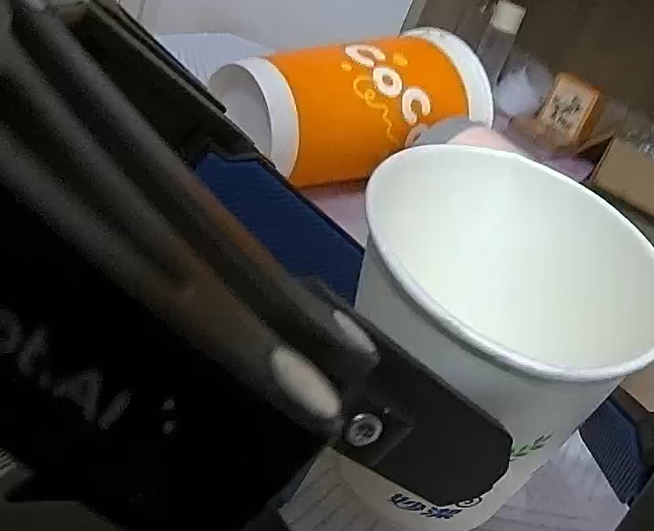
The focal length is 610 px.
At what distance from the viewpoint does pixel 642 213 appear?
2.249 ft

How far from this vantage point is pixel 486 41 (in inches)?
30.26

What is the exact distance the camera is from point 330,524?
0.497 feet

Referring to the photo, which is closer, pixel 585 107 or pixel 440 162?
pixel 440 162

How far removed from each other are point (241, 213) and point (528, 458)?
3.37 inches

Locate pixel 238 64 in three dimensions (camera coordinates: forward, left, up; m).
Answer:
(0.255, 0.040, 0.085)

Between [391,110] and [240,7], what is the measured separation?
1.112 meters

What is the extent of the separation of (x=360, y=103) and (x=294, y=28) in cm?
101.1

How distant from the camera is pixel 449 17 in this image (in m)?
0.717

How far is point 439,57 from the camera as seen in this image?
0.305 meters

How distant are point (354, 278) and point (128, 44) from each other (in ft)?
0.255

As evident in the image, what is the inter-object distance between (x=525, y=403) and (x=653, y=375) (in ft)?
0.348

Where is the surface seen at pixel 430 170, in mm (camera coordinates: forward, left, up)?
(131, -22, 21)

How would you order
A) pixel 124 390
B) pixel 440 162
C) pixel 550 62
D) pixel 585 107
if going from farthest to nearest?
pixel 550 62 → pixel 585 107 → pixel 440 162 → pixel 124 390

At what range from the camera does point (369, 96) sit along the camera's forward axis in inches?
10.73

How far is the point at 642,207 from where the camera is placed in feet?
2.223

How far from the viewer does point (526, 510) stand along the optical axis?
0.569 ft

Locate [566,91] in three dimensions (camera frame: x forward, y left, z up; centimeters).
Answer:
(76.8, -32.0, 23.9)

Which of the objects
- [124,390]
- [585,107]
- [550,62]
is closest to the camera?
[124,390]

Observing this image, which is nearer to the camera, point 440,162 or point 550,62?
point 440,162

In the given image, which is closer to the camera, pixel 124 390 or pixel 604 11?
pixel 124 390

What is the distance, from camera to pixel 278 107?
0.247 m
